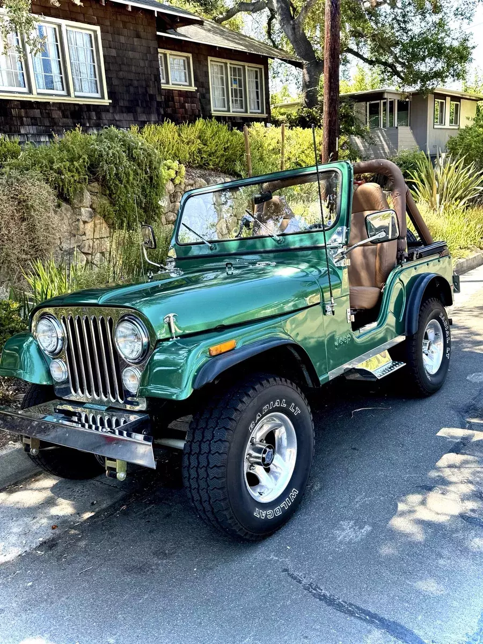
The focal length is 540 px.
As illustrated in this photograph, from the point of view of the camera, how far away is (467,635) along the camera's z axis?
2156mm

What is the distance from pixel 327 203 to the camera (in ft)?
12.4

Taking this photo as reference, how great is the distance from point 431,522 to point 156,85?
13271mm

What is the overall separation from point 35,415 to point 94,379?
36 centimetres

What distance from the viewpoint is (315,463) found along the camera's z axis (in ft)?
11.9

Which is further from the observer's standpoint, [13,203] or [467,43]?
[467,43]

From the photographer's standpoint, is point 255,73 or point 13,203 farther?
point 255,73

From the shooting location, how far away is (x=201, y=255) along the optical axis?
4164mm

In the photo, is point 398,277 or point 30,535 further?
point 398,277

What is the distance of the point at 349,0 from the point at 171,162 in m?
14.3

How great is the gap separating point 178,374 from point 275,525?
1.05 m

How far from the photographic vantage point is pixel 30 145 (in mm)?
9469

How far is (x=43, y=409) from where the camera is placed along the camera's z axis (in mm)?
2971

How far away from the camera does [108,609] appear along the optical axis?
96.4 inches

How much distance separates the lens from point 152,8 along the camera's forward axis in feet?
41.7

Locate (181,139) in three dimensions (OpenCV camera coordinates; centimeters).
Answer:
(-138, -420, 1237)

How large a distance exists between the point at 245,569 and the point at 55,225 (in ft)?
20.3

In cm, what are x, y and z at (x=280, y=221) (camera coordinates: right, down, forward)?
(29, -74, 396)

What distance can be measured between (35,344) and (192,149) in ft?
32.7

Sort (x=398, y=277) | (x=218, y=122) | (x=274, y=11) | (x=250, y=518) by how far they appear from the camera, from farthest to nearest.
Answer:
(x=274, y=11) → (x=218, y=122) → (x=398, y=277) → (x=250, y=518)

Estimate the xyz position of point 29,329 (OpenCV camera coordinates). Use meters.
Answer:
(-1.24, 0.05, 3.16)

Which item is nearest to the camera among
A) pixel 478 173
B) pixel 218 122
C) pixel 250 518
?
pixel 250 518

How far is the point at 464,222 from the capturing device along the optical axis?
12.2 meters
